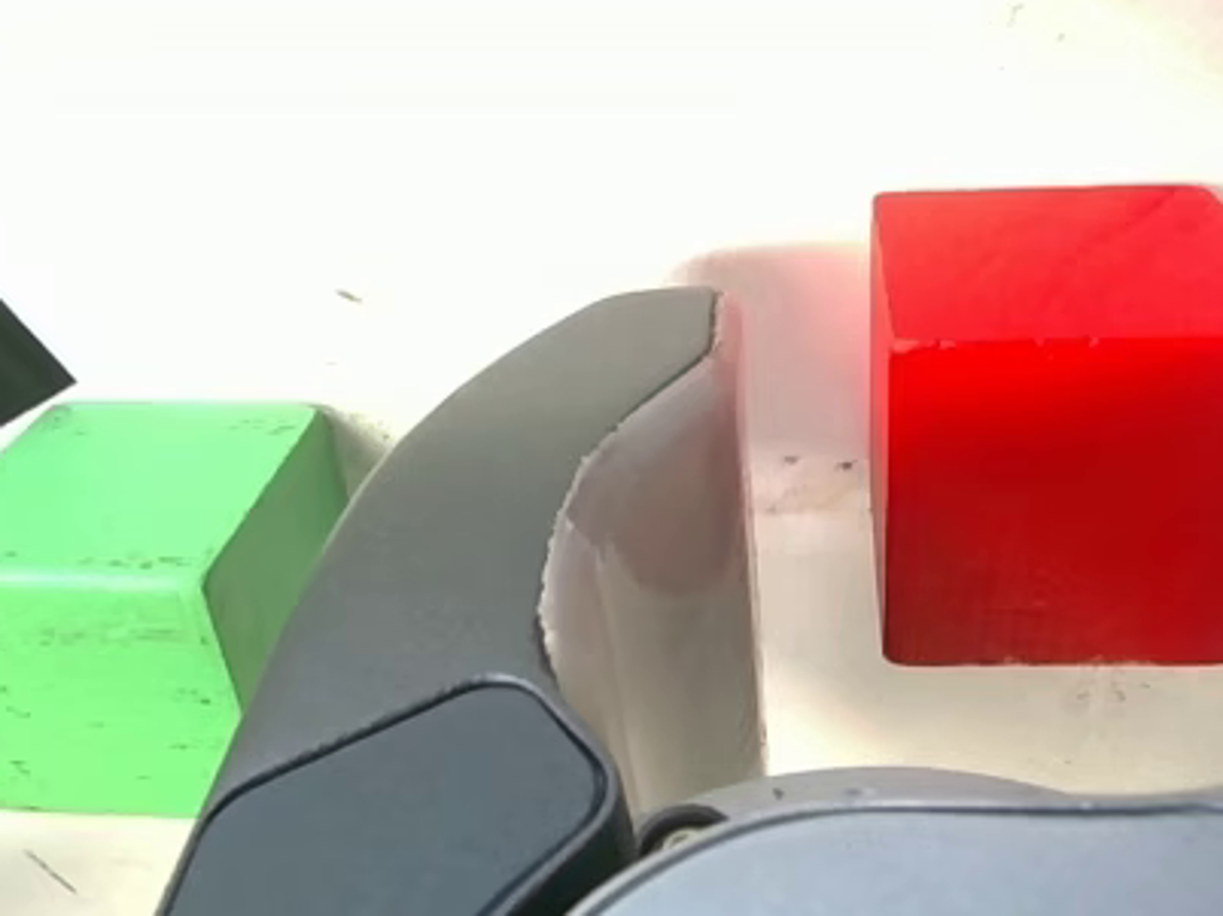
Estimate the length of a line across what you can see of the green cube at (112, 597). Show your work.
Physical span ≈ 5.4 cm
Edges: (108, 810), (116, 402)
Span in pixels = √((116 − 108)² + (810 − 402)²) = 408 px
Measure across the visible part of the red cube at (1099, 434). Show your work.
Physical span ≈ 5.4 cm
Edges: (1099, 190), (1099, 661)
Span in pixels = 661 − 190 = 471 px
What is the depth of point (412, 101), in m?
0.143
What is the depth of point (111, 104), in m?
0.145
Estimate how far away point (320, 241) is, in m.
0.153
